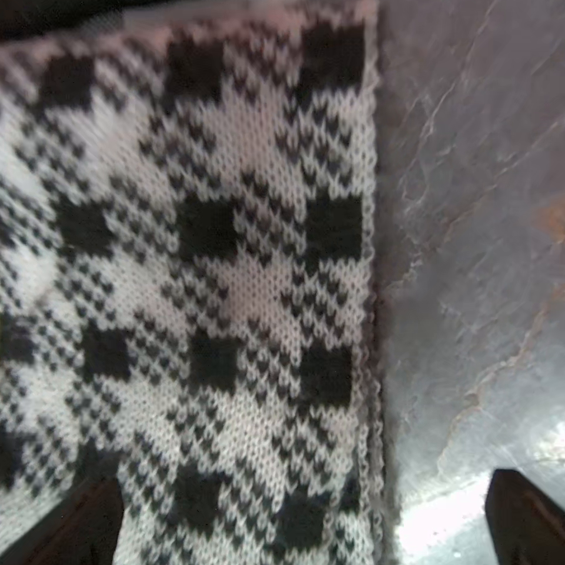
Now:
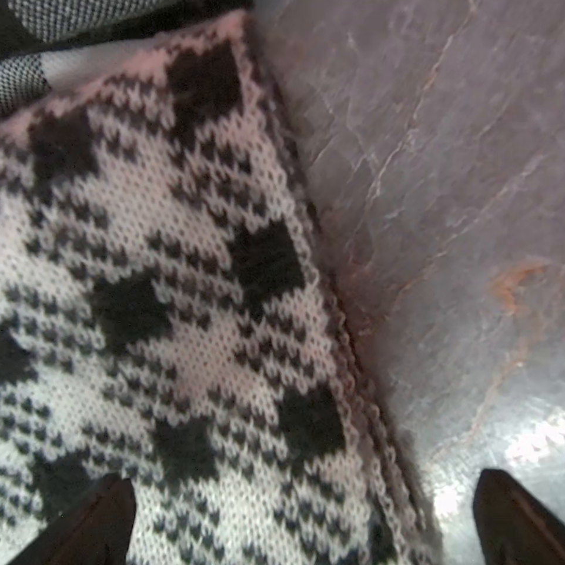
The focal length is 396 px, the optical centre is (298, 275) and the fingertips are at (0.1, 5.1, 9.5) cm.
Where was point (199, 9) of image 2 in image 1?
out of view
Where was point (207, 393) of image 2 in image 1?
[247, 320]
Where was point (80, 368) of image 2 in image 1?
[150, 262]
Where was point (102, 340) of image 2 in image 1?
[176, 245]
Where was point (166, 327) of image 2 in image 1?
[232, 252]
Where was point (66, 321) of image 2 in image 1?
[152, 219]
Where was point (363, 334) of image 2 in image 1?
[415, 266]
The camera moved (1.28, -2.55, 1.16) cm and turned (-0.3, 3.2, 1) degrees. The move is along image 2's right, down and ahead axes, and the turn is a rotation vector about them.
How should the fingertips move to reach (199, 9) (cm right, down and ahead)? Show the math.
Match in image 1: out of view, so can't triangulate
Estimated depth ≈ 13.8 cm
Right of the camera ≈ -3.5 cm
Down from the camera ≈ -8.7 cm
From the fingertips = (right, down, depth) - fingertips = (-3.5, -8.7, 13.8) - (0.1, 5.1, 9.5) = (-3.6, -13.8, 4.3) cm
Between the fingers? no
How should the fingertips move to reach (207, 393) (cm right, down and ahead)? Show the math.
Match in image 1: (247, 320)
Lens distortion: small
Corrected for the turn = (247, 320) rotated by (0.3, -3.2, -1) degrees = (225, 319)
Disparity in y = 319 - 393 = -74 px
Pixels from centre = 319 - 275 = 44 px
Depth = (focal length × move down - pixels from centre × move ahead) / disparity = (396 × (-2.55) - 44 × 1.16) / (-74) = (-1009.8 - 51.04) / (-74) = -1060.84 / (-74) = 14.3 cm
Right of the camera ≈ -3.3 cm
Down from the camera ≈ 4.0 cm
From the fingertips = (right, down, depth) - fingertips = (-3.3, 4.0, 14.3) - (0.1, 5.1, 9.5) = (-3.4, -1.1, 4.8) cm
Between the fingers? no
